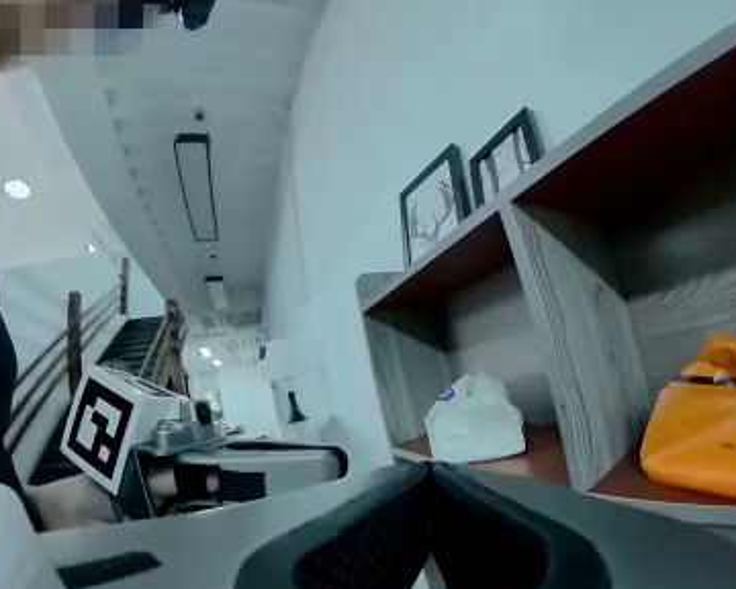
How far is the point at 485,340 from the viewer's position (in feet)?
1.332

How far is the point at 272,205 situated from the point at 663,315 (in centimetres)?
292.3

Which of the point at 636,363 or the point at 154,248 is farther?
the point at 154,248

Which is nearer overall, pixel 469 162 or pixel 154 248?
pixel 469 162

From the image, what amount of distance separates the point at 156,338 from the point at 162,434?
3771 millimetres

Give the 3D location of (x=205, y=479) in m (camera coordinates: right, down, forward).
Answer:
(-0.110, 0.116, 0.177)

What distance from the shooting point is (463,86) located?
1.323 feet

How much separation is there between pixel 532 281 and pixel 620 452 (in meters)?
0.149

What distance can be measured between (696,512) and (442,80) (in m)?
0.596

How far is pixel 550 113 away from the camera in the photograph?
273mm

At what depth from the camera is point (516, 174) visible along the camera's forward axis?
31.2cm

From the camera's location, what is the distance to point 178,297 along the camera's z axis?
4.165 m

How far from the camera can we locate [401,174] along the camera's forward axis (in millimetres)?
588

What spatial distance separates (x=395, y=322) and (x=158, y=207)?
2898mm

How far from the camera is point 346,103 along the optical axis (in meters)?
0.878

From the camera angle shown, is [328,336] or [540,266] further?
[328,336]

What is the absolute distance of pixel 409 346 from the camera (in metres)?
0.475

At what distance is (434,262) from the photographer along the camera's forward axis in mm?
292

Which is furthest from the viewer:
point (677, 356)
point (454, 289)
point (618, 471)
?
point (454, 289)

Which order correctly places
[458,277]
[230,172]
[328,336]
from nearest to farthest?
[458,277], [328,336], [230,172]

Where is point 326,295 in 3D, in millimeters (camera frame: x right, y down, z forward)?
(-158, 3, 1180)

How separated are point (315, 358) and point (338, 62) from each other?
1.235 metres

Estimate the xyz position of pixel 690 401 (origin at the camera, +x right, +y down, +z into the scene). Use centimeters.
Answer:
(17.1, 5.7, 10.5)
